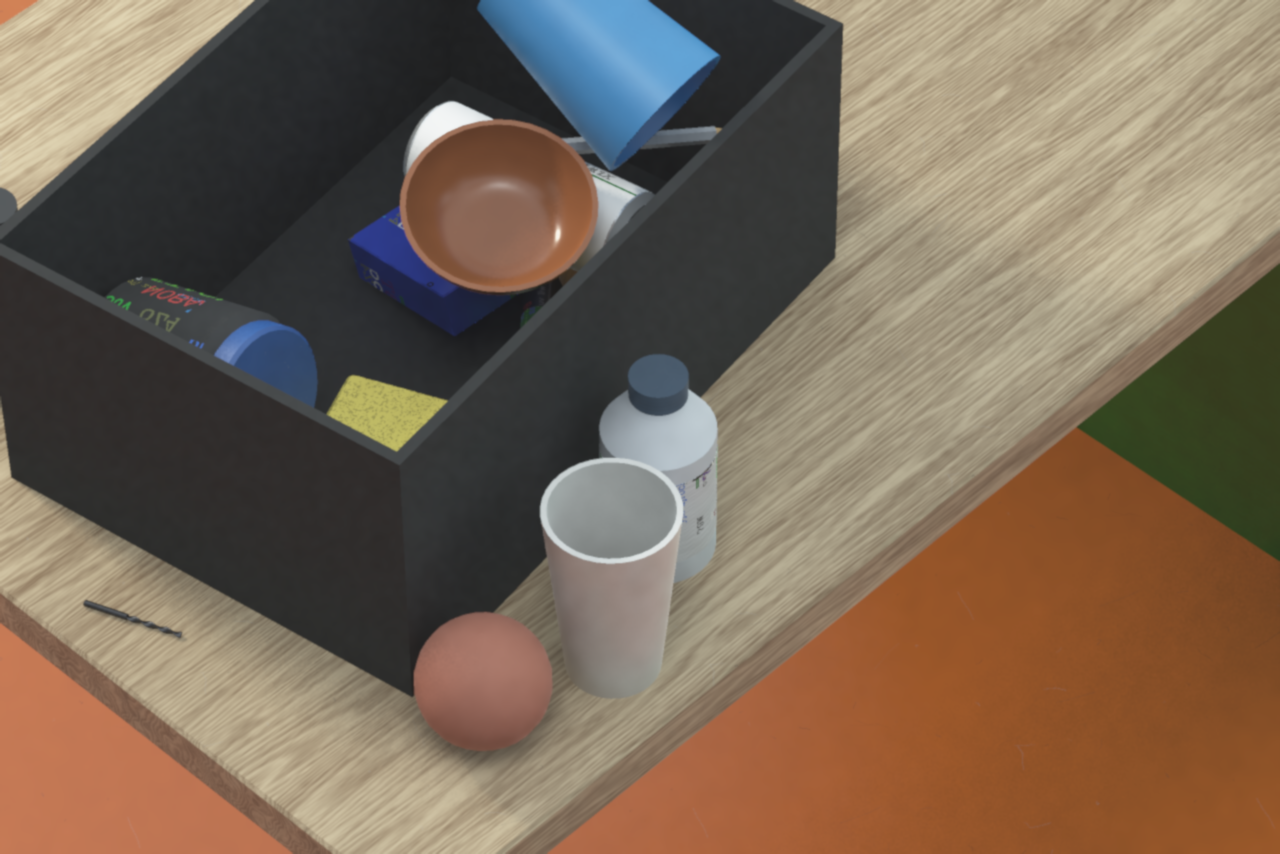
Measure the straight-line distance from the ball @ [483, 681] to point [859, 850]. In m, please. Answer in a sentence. I'd say 0.85 m.
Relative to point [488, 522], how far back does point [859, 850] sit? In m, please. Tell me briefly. 0.75 m, approximately.
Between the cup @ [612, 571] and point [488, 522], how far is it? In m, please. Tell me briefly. Estimated: 0.10 m.
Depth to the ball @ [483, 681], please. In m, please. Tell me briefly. 2.50 m, roughly.
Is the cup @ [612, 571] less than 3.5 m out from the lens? yes
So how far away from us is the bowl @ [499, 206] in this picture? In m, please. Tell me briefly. Estimated at 2.65 m.
